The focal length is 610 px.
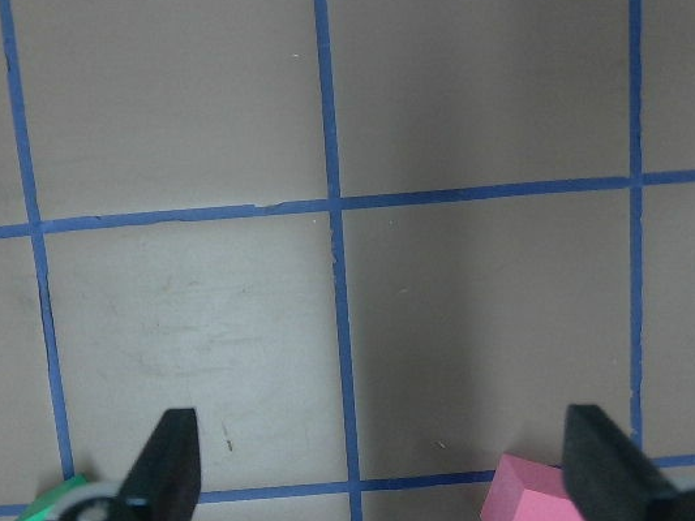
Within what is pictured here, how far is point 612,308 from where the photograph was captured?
0.493 metres

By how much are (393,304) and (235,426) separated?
16.4 cm

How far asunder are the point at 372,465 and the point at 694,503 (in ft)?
1.396

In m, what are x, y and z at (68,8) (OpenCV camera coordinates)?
(-0.208, -0.189, 0.453)

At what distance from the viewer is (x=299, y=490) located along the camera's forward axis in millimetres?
504

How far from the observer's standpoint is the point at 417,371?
495mm

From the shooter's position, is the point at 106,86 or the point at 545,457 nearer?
the point at 106,86

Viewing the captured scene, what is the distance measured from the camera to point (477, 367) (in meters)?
0.496

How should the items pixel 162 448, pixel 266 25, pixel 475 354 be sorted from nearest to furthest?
pixel 162 448, pixel 266 25, pixel 475 354

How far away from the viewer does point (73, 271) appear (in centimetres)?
47.7

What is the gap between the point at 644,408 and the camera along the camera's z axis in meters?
0.505

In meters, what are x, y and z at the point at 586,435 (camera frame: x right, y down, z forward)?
(0.051, 0.037, 0.130)

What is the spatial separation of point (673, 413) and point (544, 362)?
11.8 centimetres

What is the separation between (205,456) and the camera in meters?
0.498

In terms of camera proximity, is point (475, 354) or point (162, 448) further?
point (475, 354)

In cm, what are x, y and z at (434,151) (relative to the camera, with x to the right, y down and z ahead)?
(6.7, -8.4, 47.4)

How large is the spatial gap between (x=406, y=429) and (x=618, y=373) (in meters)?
0.179

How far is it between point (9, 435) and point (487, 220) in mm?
424

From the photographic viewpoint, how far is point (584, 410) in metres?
0.136

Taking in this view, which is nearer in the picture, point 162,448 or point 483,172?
point 162,448

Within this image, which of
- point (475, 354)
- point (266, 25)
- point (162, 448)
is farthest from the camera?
point (475, 354)

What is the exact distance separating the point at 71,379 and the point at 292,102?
0.932ft

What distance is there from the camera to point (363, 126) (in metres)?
0.470
